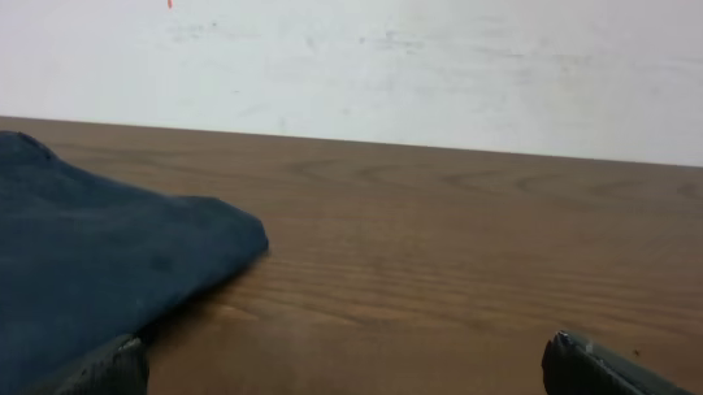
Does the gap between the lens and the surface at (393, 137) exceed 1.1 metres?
No.
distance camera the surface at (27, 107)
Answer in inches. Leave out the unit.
22.4
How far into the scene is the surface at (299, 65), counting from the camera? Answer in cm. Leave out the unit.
54.9
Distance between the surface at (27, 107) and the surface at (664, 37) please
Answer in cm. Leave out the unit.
84.8
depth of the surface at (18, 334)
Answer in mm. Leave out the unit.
193
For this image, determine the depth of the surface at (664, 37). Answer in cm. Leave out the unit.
54.4
